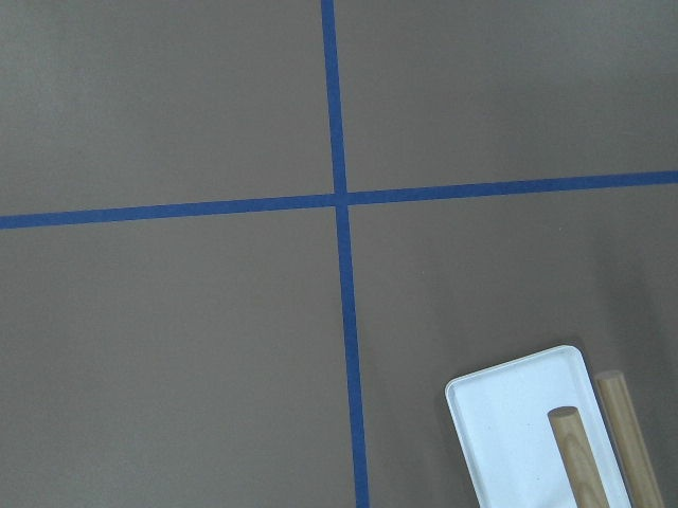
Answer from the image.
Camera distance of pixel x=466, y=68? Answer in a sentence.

The camera is separated from pixel x=466, y=68 by 15.1in.

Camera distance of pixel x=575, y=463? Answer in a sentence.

The camera is separated from pixel x=575, y=463 by 9.3in.

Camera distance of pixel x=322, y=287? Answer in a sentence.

The camera is separated from pixel x=322, y=287 by 14.8in.

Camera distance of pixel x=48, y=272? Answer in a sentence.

The camera is separated from pixel x=48, y=272 by 14.8in.

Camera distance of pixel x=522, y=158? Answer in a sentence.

The camera is separated from pixel x=522, y=158 by 15.0in.

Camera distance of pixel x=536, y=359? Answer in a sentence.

The camera is separated from pixel x=536, y=359 by 14.6in.

